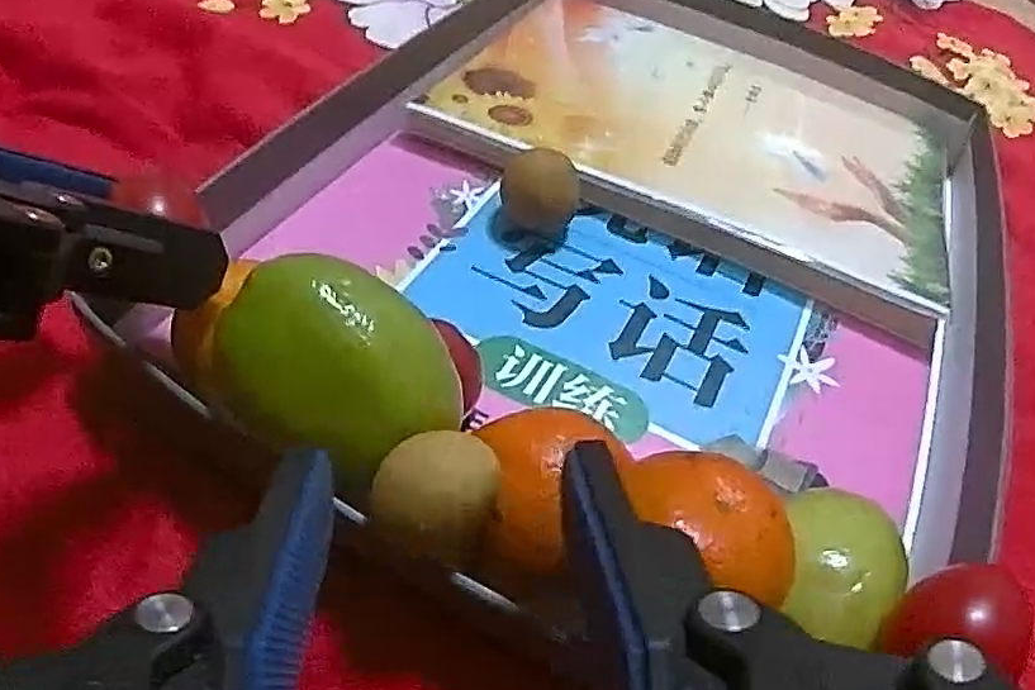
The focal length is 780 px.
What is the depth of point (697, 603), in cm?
7.7
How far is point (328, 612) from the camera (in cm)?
16.0
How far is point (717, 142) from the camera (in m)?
0.283
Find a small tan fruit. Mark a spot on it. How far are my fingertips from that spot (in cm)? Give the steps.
Where the fingertips would meet: pixel (459, 477), depth ≈ 12.9 cm
Small tan fruit: pixel (436, 488), depth ≈ 13.1 cm
Ahead = object depth - fingertip depth = 13.1 - 12.9 = 0.2 cm
Right of the fingertips ≈ -0.4 cm
Down from the fingertips ≈ 0.2 cm
Total distance = sqrt(ahead^2 + right^2 + down^2) = sqrt(0.2^2 + (-0.4)^2 + 0.2^2) = 0.5 cm
